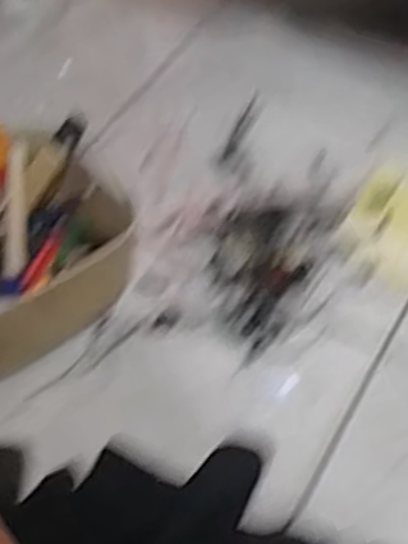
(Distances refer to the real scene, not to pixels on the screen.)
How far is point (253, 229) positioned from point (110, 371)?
222mm

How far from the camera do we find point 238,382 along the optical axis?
2.345 feet

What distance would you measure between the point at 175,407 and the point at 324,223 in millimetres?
272

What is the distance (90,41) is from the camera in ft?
3.348

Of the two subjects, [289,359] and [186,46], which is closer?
[289,359]

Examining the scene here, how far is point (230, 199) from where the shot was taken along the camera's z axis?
86.1 centimetres

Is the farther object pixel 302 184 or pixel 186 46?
pixel 186 46

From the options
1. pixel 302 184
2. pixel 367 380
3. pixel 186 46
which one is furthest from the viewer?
pixel 186 46

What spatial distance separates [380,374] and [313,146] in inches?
11.29

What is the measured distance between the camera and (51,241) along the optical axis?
0.787m

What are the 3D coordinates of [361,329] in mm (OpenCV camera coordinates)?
(151, 56, 762)

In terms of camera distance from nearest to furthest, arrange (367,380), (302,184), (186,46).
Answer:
(367,380), (302,184), (186,46)

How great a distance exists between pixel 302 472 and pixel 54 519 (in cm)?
25.7

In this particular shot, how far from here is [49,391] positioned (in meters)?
0.717

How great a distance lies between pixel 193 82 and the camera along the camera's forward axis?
959mm

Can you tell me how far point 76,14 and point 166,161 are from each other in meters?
0.272

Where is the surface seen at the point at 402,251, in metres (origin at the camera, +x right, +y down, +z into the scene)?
(0.202, -0.020, 0.817)

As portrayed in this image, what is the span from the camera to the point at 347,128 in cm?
91.0

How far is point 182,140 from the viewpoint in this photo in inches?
35.83

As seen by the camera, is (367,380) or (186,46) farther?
(186,46)

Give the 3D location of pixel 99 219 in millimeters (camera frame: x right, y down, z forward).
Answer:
(-104, -51, 792)

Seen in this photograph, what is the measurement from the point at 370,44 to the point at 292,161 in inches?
7.74

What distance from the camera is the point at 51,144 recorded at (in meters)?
0.747
